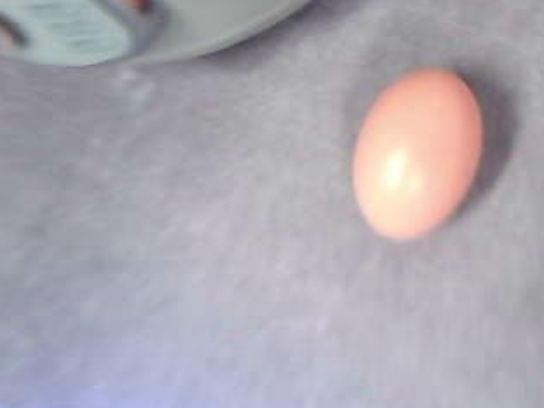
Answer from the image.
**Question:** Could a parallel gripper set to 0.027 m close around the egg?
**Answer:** No

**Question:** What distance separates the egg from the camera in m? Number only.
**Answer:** 0.264

